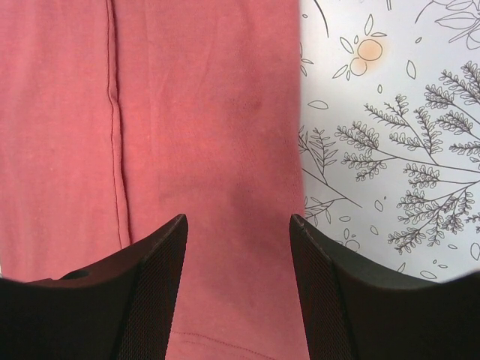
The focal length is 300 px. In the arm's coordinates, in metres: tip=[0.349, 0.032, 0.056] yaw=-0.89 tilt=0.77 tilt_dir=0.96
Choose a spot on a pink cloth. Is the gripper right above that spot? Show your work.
Pink cloth: pixel (205, 74)
Going straight down, the gripper lands at: (255, 203)
Offset right in the picture ≈ -0.033 m
Offset up in the picture ≈ 0.082 m
Picture right, in the arm's axes = (cos(yaw), sin(yaw)) = (cos(-0.89), sin(-0.89)) = (0.629, -0.777)
Picture up, in the arm's axes = (-sin(yaw), cos(yaw)) = (0.777, 0.629)
Move = offset right × picture right + offset up × picture up = -0.033 × (0.629, -0.777) + 0.082 × (0.777, 0.629) = (0.043, 0.077) m
Goal = tip + move = (0.349, 0.032) + (0.043, 0.077) = (0.392, 0.109) m
Distance to move = √(0.043² + 0.077²) = 0.088 m
Lined up (within 0.02 m)? 0.088 ≥ 0.02, so no
